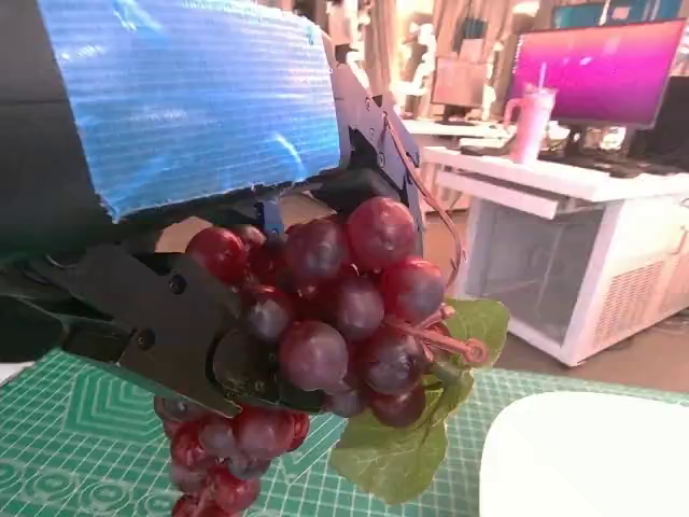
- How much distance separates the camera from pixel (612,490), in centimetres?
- 25.5 centimetres.
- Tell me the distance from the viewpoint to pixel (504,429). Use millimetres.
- 239 millimetres.
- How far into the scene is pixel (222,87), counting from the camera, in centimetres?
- 6.5 centimetres.
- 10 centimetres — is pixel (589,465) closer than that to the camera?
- No.
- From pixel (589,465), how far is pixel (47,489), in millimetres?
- 320 millimetres.
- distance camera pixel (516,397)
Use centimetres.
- 35.1 centimetres.
